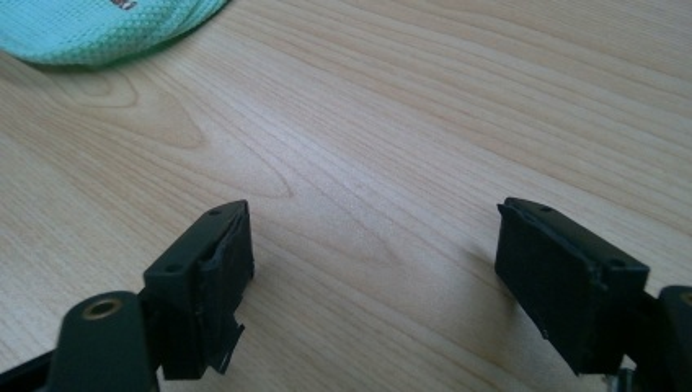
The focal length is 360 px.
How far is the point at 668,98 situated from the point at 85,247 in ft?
0.738

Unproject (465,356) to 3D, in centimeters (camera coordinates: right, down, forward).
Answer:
(3.4, 4.5, 10.0)

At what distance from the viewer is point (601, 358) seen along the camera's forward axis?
0.216 feet

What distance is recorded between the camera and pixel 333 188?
0.124 meters

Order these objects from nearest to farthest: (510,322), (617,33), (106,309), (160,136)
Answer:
(106,309) < (510,322) < (160,136) < (617,33)

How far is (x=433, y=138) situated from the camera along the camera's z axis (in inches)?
5.30

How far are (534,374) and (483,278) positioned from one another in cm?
2.9

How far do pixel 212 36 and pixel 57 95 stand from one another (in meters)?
0.067

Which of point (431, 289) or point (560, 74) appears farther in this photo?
point (560, 74)

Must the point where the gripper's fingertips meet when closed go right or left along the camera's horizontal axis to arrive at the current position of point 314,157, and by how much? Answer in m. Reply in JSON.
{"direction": "left", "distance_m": 0.020}

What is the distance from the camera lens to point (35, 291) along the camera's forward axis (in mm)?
107

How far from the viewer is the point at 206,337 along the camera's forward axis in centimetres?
6.7

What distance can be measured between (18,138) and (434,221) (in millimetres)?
157

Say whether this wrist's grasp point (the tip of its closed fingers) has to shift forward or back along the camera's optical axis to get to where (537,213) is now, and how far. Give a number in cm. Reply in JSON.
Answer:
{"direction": "back", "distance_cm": 3.1}

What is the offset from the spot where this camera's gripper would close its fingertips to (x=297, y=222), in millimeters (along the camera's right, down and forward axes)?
(-25, 3, 6)

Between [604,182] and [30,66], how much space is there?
9.25 inches

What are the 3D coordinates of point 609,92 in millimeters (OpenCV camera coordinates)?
(109, -43, 146)

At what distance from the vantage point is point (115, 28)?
146 millimetres

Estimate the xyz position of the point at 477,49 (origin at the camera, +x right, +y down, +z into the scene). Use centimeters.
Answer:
(5.9, -6.5, 15.8)

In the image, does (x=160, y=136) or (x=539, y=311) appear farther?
(x=160, y=136)

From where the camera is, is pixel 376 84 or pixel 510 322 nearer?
pixel 510 322

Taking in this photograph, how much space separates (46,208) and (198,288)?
9.3cm

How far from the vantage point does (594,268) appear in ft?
0.207

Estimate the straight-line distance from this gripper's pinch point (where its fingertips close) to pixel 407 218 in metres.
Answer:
0.014

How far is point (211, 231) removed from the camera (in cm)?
7.6

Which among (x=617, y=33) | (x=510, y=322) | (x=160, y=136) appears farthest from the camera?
(x=617, y=33)

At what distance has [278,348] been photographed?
0.100 metres
